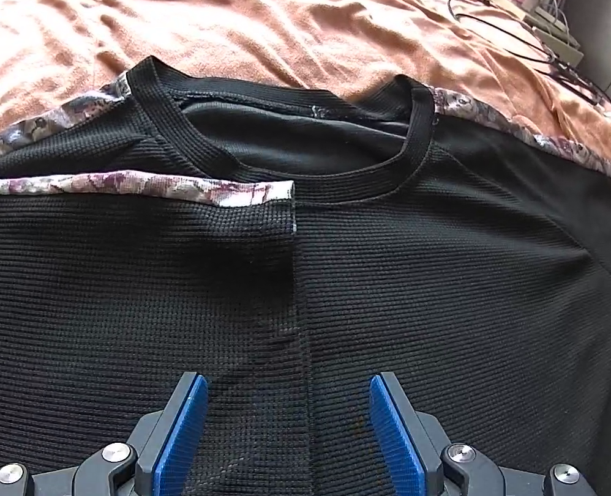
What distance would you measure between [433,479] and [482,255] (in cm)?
18.3

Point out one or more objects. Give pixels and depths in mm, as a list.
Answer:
- bed (68, 10): 264 mm

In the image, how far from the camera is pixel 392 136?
246mm

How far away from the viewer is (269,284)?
0.17m

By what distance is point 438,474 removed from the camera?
0.07 meters

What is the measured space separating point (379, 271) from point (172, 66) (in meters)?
0.20

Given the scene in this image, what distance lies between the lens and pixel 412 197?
9.10 inches

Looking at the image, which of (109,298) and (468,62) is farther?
(468,62)

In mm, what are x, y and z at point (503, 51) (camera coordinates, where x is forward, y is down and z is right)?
(363, -241, 241)

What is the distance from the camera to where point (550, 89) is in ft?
1.15

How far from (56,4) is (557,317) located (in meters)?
0.53

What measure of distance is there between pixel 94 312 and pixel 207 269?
5.6 cm

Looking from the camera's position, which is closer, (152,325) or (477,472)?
(477,472)

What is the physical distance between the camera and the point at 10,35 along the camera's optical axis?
23.4cm

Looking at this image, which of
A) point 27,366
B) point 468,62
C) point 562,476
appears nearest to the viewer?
point 562,476

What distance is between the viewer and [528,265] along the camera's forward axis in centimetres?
23.0

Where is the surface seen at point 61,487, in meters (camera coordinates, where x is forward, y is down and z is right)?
(0.058, 0.053, -0.054)

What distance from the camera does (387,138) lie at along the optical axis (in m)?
0.24
